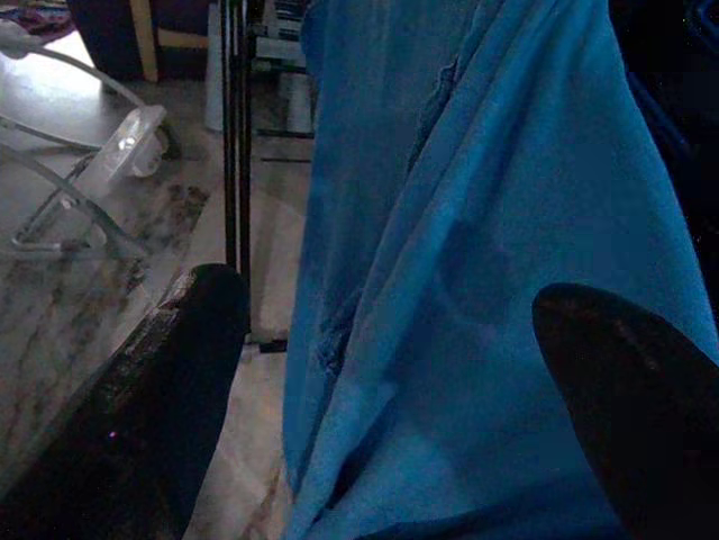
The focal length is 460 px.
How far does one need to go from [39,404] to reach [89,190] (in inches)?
13.80

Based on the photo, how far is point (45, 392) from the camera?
0.681 metres

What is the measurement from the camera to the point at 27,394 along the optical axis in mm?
676

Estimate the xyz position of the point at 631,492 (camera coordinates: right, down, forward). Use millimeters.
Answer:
(41, 34, 70)

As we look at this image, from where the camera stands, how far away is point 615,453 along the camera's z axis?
2.94 inches

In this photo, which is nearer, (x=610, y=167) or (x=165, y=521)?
(x=165, y=521)

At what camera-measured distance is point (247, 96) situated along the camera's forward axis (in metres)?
0.623

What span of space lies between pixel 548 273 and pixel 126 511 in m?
0.115

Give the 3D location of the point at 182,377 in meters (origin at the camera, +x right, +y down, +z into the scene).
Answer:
(-0.026, 0.016, 0.067)

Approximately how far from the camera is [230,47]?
594 mm

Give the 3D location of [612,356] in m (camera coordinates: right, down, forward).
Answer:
(0.041, 0.014, 0.075)

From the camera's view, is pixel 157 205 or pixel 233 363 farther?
pixel 157 205

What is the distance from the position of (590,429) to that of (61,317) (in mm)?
884

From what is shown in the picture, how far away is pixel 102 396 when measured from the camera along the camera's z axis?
0.059m

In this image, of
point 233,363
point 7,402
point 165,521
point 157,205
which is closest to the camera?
point 165,521

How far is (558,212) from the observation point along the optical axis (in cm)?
12.8

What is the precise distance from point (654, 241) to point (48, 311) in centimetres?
90.2

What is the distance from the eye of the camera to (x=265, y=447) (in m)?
0.681

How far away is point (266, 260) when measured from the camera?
947mm

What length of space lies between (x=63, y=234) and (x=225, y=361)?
38.53 inches

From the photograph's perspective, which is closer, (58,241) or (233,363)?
(233,363)

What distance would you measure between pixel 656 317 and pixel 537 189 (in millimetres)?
61

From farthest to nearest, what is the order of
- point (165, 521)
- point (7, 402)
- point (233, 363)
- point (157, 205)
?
point (157, 205) → point (7, 402) → point (233, 363) → point (165, 521)
